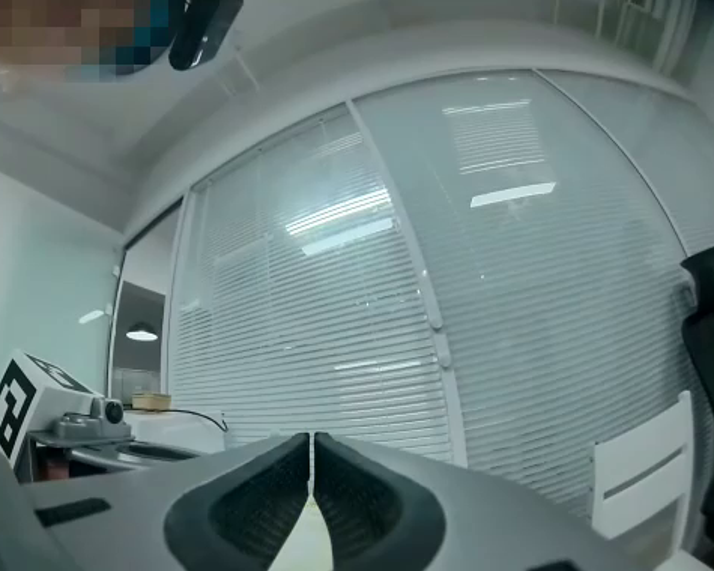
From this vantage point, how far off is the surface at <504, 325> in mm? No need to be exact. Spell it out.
Five hundred forty-two millimetres
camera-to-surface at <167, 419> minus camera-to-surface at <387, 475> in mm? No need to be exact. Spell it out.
Three hundred eighteen millimetres
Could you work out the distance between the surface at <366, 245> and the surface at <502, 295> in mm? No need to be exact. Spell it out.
Four hundred sixteen millimetres
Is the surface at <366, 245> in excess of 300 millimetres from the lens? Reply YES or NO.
YES
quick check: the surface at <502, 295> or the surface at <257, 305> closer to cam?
The surface at <502, 295>
